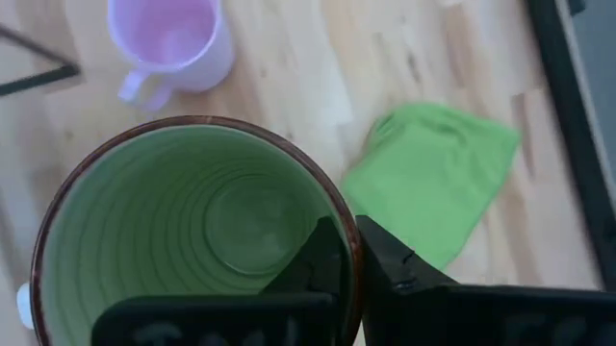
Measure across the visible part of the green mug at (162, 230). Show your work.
Actual size ≈ 9.2 cm
Opposite edges: (40, 231), (356, 230)
Size in pixels = √((356 - 40)² + (231 - 230)²) = 316 px
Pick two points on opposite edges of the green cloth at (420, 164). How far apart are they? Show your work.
Actual size ≈ 15.1 cm
Opposite edges: (370, 133), (486, 206)
Size in pixels = √((486 - 370)² + (206 - 133)²) = 137 px
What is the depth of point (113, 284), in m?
0.110
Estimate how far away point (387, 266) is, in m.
0.068
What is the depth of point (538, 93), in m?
0.355
